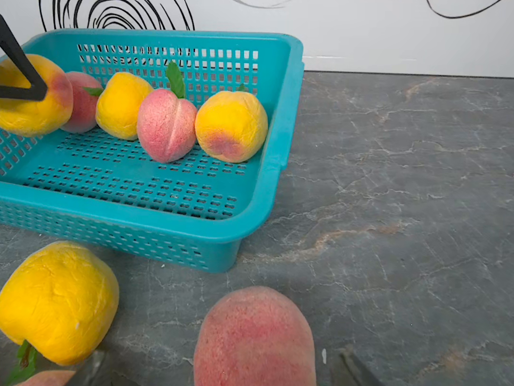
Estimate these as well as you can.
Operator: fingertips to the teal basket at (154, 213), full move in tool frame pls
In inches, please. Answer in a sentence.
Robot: It's 1.9 inches to the left, 1.2 inches down and 3.8 inches forward.
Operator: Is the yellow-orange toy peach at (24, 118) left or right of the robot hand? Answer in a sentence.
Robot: Relative to the gripper, the yellow-orange toy peach at (24, 118) is on the left.
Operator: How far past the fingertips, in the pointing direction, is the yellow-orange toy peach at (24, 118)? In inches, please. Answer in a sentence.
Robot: Looking down the gripper's axis, the fingertips are behind the yellow-orange toy peach at (24, 118) by 9.2 inches.
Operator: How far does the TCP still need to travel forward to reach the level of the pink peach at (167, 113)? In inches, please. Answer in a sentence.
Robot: The approach-axis offset between the TCP and the pink peach at (167, 113) is 9.9 inches.
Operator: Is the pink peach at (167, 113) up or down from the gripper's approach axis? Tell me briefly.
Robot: Shift down.
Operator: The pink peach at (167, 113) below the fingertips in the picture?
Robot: No.
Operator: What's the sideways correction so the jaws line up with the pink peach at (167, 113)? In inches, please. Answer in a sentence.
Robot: The left/right gap between the gripper fingers and the pink peach at (167, 113) measures 2.6 inches to the left.
